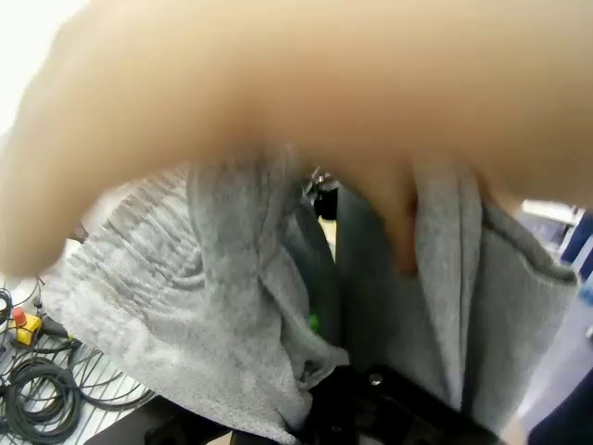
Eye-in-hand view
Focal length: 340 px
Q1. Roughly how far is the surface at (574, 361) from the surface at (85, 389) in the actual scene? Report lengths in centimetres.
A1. Approx. 265.9 centimetres.

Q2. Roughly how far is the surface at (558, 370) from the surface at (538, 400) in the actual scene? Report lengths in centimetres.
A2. Approx. 35.9 centimetres.

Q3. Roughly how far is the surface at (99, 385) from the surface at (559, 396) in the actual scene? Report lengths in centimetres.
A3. Approx. 225.0 centimetres.

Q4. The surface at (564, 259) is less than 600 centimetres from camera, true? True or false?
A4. True.

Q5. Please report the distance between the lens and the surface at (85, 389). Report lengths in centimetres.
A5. Approx. 57.8 centimetres.

